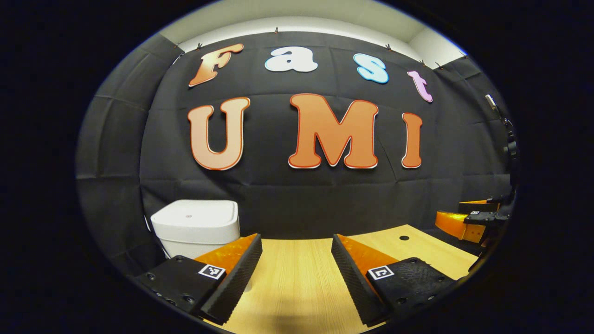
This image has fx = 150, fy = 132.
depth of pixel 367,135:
38.8 centimeters
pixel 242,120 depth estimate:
37.3 centimeters
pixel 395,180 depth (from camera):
41.8 centimeters
